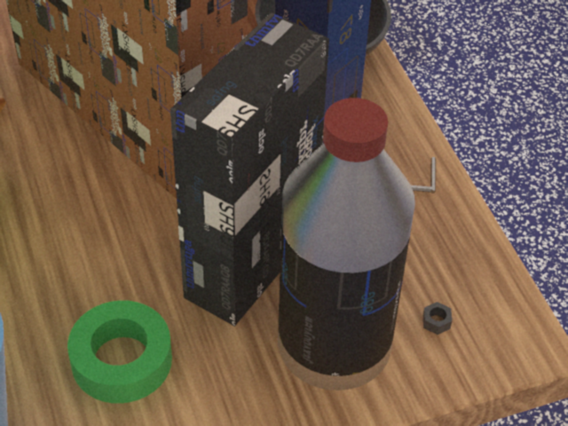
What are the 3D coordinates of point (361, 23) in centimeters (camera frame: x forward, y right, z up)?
(73.2, 4.9, 11.8)

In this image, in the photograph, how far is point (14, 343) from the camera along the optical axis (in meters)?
0.683

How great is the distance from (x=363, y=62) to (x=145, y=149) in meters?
0.153

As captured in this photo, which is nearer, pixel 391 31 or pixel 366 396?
pixel 366 396

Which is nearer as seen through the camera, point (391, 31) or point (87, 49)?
point (87, 49)

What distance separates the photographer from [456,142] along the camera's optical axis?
82.12 inches

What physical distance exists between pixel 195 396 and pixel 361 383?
0.094 m

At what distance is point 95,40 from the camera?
72.3 centimetres

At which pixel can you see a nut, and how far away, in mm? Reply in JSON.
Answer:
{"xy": [437, 311], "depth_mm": 700}

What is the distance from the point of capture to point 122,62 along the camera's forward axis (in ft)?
2.331

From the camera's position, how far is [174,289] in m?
0.711

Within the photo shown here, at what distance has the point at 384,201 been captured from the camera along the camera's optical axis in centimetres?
56.8

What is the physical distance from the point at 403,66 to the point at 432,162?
146.0 cm

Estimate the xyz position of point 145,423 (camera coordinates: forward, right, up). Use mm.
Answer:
(650, -77, -117)

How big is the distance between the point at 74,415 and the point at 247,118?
201 millimetres

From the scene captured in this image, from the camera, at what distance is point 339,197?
56.2 centimetres

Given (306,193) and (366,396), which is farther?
(366,396)

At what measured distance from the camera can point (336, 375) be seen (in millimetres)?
655
